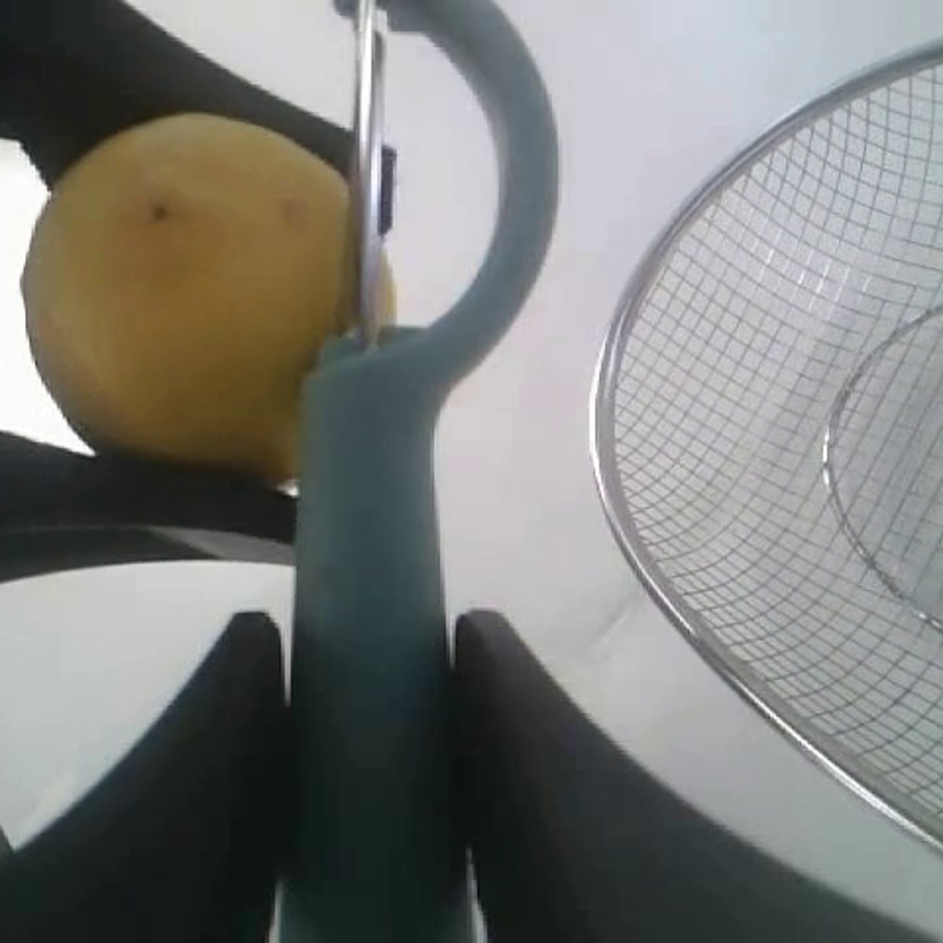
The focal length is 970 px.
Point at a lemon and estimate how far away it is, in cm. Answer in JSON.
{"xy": [189, 293], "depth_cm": 12.3}
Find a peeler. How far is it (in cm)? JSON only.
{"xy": [372, 649], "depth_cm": 10.1}
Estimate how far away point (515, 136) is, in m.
0.126
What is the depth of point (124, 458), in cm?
13.2
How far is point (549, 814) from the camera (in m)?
0.074
